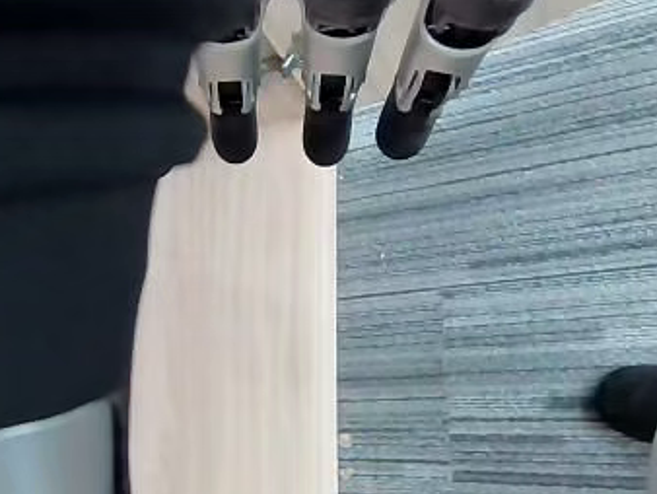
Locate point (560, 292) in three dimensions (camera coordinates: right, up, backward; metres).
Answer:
(0.229, -0.047, -0.623)

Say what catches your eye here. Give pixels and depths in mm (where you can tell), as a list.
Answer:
- wooden panel (232, 391)
- grey carpet (562, 197): 654 mm

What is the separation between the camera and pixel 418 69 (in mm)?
152

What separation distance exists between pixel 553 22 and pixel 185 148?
29.29 inches

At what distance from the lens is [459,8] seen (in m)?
0.115

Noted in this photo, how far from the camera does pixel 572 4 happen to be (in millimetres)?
641

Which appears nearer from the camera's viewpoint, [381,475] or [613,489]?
[613,489]

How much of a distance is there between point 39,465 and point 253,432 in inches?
23.39

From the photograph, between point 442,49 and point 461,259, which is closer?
point 442,49

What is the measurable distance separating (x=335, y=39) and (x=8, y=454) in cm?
10.9

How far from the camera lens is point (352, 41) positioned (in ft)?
0.449

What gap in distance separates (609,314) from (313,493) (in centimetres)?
33.9

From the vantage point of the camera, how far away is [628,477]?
552 mm

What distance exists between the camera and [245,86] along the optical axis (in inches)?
5.82

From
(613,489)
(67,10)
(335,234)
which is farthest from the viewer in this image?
(335,234)

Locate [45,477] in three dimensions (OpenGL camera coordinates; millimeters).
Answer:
(-31, -25, -58)

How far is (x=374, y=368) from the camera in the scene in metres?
0.664

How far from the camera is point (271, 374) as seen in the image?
25.10 inches
